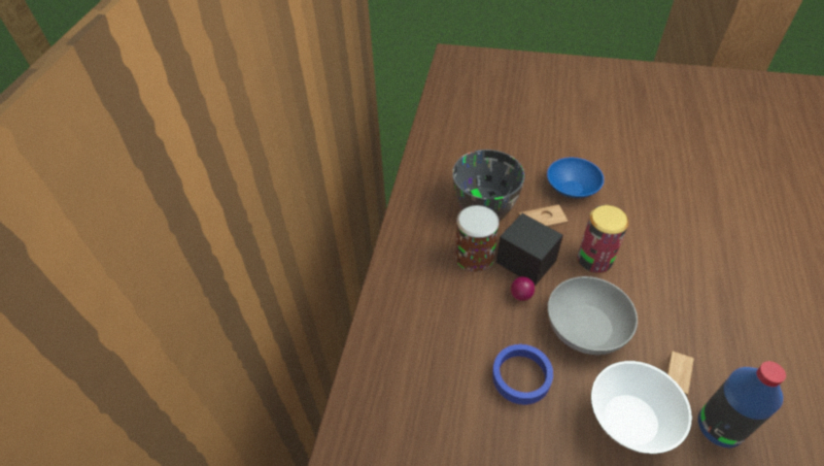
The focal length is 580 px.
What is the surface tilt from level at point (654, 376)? 67 deg
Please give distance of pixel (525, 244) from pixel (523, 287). 7.8 centimeters
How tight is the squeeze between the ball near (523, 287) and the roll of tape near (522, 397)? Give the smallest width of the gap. 9.3 centimeters
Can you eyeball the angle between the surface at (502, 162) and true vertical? 7 deg
